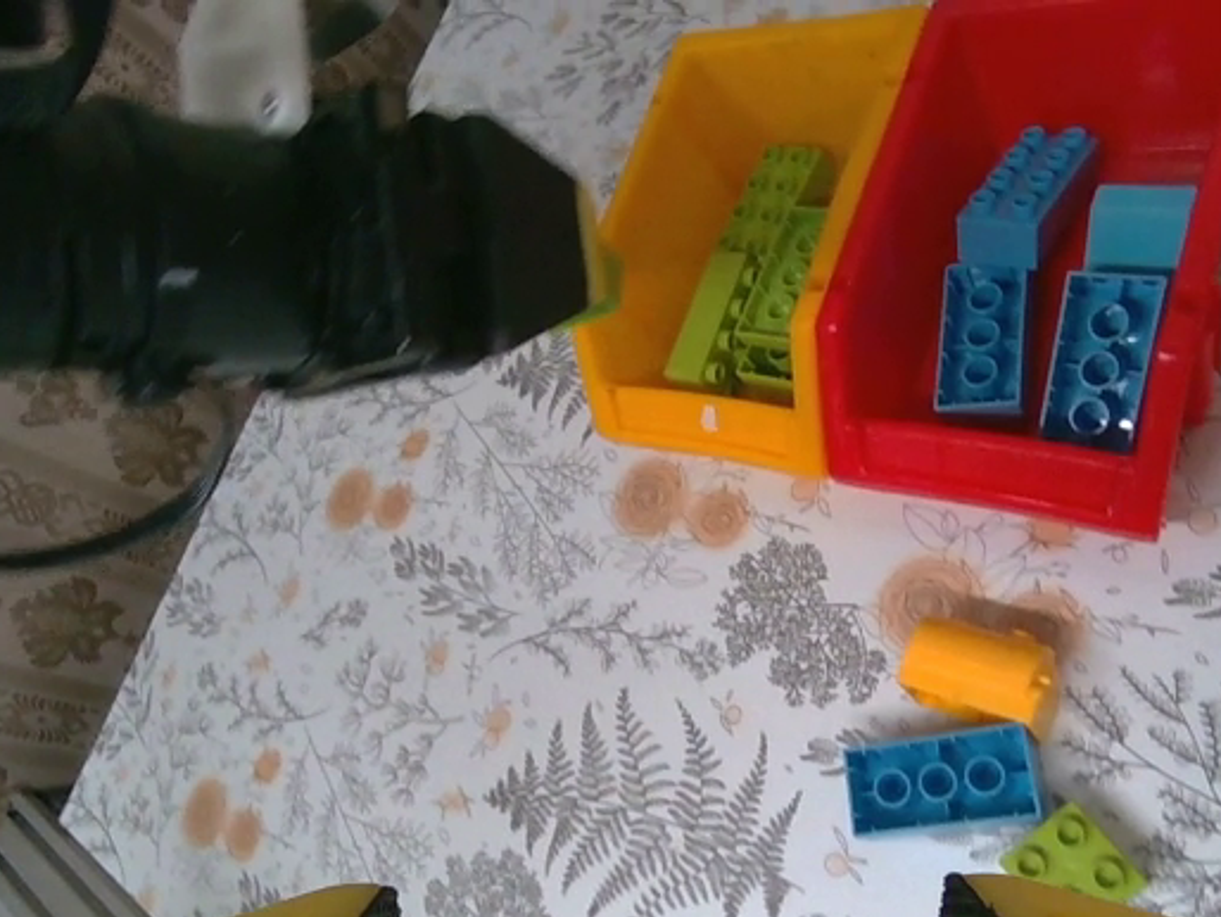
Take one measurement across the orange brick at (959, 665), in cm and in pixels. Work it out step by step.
Physical span ≈ 5.0 cm
Opposite edges: (903, 650), (1052, 690)
Apparent span = sqrt((1052 - 903)^2 + (690 - 650)^2) = 154 px
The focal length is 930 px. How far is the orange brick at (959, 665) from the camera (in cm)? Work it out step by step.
Depth = focal length * physical span / apparent span = 930 * 5.0 / 154 = 30.2 cm
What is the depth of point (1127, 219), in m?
0.316
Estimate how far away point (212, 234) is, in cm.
19.4
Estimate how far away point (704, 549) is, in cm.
42.1
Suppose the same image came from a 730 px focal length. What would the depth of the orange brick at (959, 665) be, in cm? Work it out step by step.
Depth = focal length * physical span / apparent span = 730 * 5.0 / 154 = 23.7 cm
